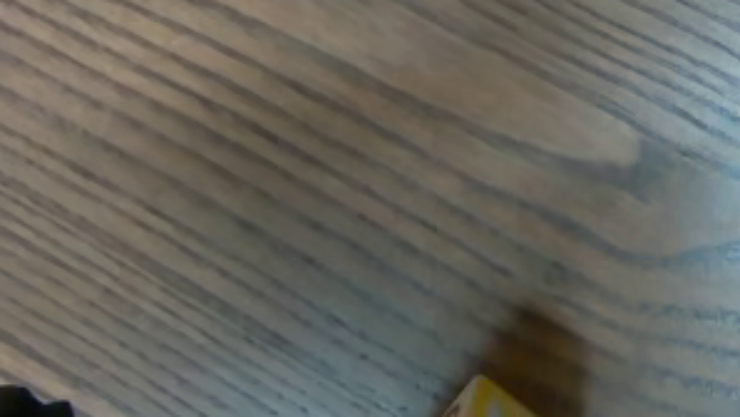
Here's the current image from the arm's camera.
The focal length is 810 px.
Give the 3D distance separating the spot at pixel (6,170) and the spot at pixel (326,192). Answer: 3.3 inches.
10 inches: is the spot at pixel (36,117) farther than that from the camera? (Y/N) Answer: N.
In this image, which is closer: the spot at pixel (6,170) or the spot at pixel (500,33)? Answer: The spot at pixel (500,33).
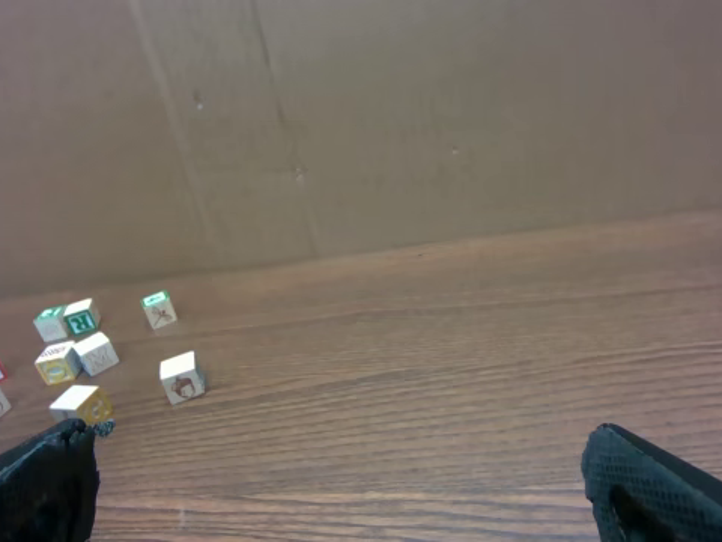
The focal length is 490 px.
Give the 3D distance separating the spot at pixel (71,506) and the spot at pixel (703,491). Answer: 3.9 inches.
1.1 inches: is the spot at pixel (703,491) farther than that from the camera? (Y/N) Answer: Y.
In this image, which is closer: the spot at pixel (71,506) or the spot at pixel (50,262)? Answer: The spot at pixel (71,506).
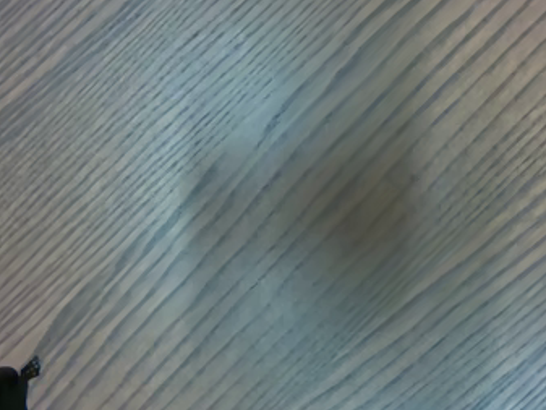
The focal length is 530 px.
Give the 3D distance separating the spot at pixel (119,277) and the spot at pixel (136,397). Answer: 2.6 inches.
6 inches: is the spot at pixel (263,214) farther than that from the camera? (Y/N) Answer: Y.
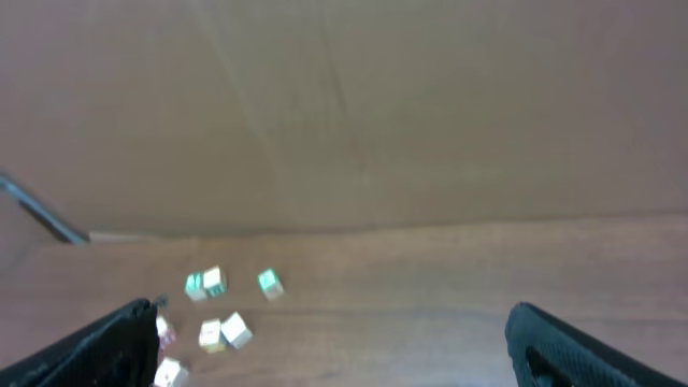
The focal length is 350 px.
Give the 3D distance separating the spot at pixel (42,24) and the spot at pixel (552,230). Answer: 31.1 inches.
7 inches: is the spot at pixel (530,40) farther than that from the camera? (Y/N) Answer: Y.
